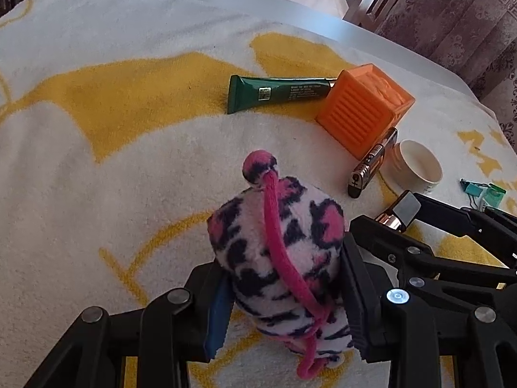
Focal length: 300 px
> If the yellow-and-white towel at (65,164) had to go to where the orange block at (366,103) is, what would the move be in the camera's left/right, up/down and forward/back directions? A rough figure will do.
Right: 18 centimetres, up: 5 centimetres, forward: 8 centimetres.
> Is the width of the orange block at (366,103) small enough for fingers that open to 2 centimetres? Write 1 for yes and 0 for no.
0
